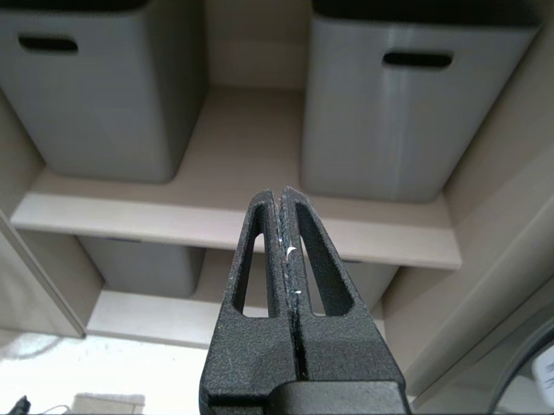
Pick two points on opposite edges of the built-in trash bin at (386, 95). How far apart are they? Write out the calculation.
True size ≈ 23.2 cm
Opposite edges: (306, 91), (492, 102)
Size in pixels = √((492 - 306)² + (102 - 91)²) = 186 px
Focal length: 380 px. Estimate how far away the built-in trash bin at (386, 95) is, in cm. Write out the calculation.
Depth = focal length · true size / size in pixels = 380 · 23.2 / 186 = 47.4 cm
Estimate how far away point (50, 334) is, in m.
0.940
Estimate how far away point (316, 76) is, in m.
0.474
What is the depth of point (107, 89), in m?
0.517
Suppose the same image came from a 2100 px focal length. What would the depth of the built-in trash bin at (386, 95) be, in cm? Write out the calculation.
Depth = focal length · true size / size in pixels = 2100 · 23.2 / 186 = 261.9 cm
